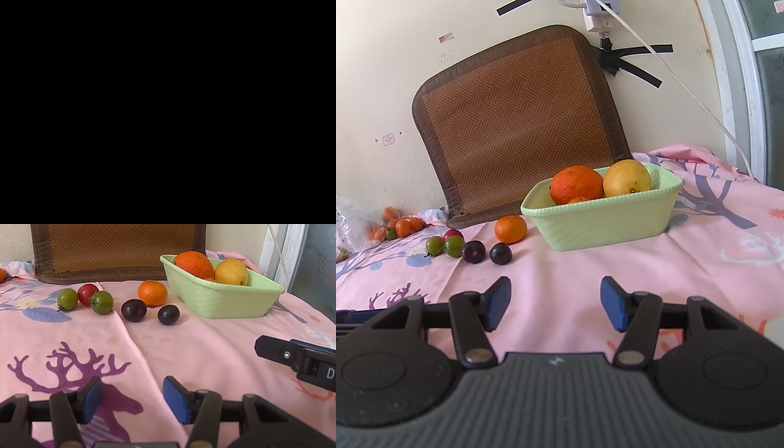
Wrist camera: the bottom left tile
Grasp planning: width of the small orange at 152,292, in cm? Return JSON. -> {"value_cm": 4.2}
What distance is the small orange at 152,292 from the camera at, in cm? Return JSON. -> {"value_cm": 28.6}
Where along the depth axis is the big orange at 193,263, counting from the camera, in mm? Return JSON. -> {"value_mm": 331}
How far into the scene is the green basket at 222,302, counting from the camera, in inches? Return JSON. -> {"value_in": 10.3}
